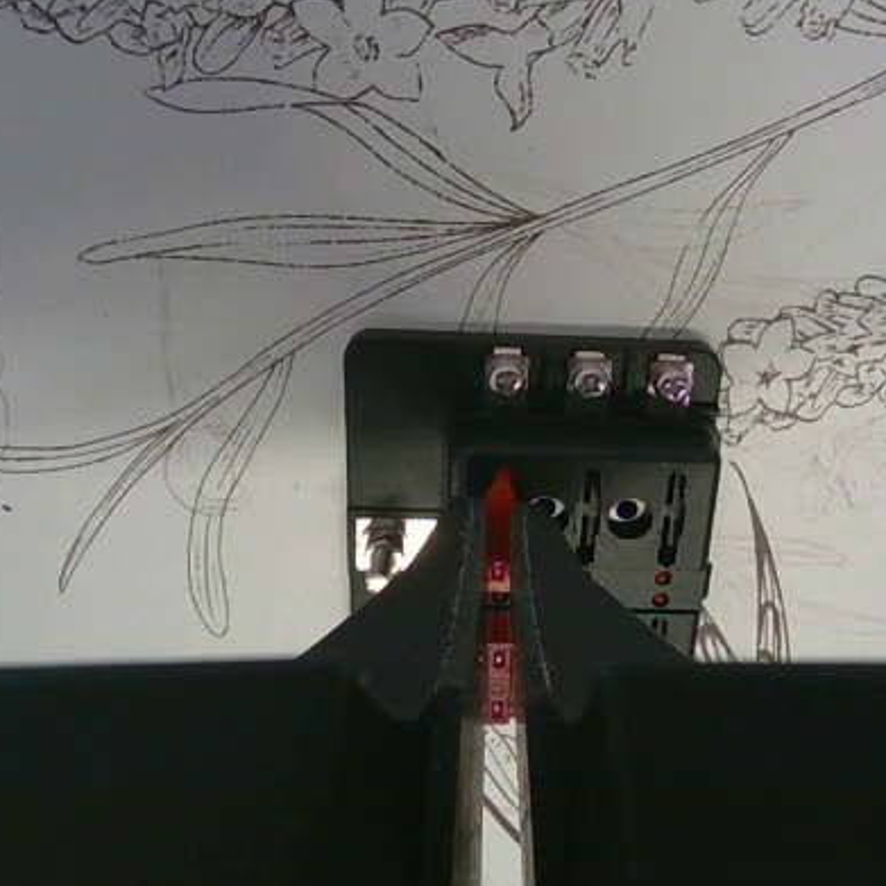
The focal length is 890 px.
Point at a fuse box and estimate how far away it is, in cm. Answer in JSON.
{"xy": [567, 429], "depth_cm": 16.0}
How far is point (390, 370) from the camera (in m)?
0.166
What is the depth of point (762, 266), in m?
0.164
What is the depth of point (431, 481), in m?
0.173
